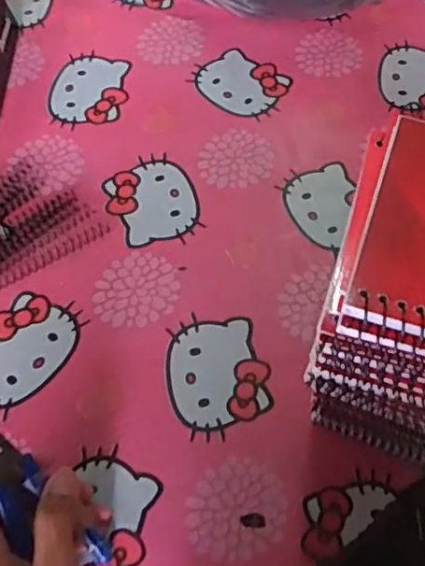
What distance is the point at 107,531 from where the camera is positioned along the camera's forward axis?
1.473 ft

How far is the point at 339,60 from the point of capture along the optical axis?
22.14 inches

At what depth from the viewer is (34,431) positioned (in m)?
0.487

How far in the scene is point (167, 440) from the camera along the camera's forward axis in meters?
0.468

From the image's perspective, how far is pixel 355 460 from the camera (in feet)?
1.465

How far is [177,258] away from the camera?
514mm

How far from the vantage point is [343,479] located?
44.3 cm

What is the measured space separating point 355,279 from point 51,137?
1.444 feet

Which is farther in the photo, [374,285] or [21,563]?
[21,563]

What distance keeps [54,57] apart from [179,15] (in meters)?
0.134

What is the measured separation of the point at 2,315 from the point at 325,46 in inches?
15.16

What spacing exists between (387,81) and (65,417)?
405 mm

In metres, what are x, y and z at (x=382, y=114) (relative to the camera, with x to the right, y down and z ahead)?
(0.161, -0.160, 0.531)

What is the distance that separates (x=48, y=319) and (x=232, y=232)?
160mm

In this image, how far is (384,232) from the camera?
8.07 inches

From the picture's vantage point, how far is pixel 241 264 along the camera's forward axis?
50.6 centimetres

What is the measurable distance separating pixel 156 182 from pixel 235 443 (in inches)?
9.02

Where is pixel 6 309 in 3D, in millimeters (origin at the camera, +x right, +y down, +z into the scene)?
(-159, 15, 518)

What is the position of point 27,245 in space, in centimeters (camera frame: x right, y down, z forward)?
(-15.1, -3.7, 53.3)
